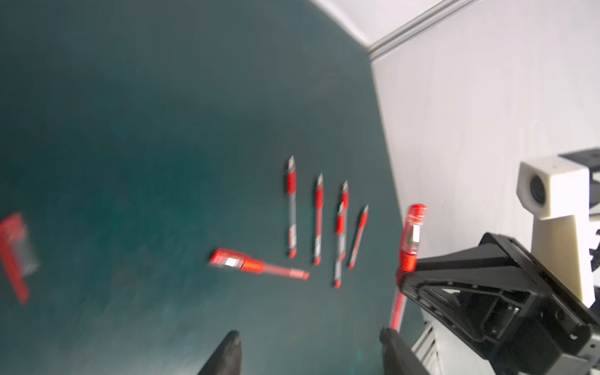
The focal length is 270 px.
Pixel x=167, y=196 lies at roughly 26.2 cm from the camera.
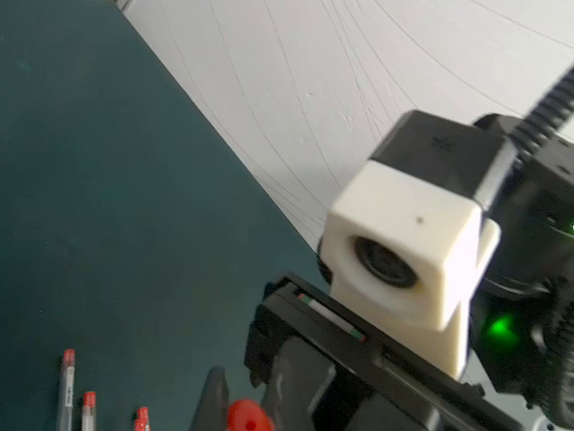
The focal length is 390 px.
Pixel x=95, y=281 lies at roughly 32.6 cm from the camera.
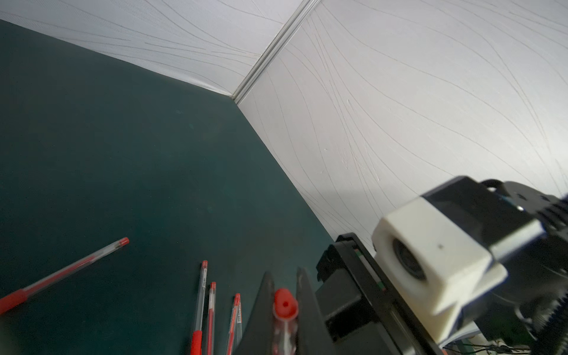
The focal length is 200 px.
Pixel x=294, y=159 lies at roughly 76.6 cm from the camera.
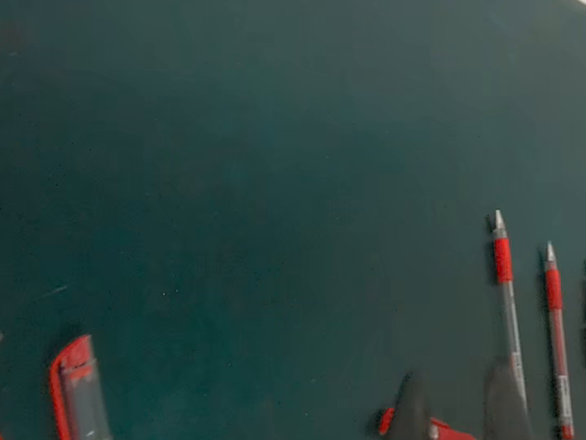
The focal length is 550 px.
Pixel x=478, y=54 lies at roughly 47.1 cm from the camera.
